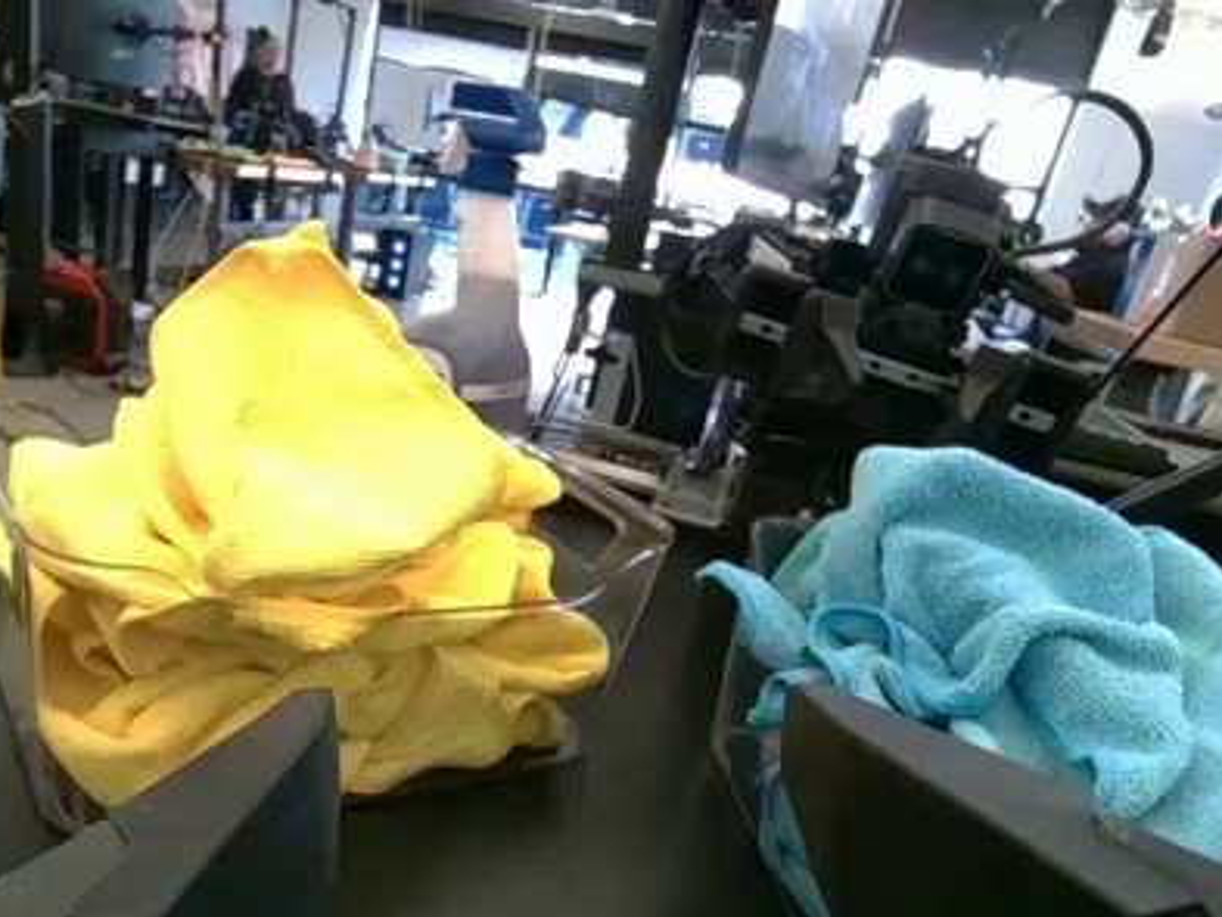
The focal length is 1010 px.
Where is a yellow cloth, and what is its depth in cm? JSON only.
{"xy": [287, 548], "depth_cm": 29.5}
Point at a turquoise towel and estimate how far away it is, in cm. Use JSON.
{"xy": [1033, 623], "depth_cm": 28.3}
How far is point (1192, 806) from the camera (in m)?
0.25
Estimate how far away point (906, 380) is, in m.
0.53
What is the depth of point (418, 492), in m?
0.32
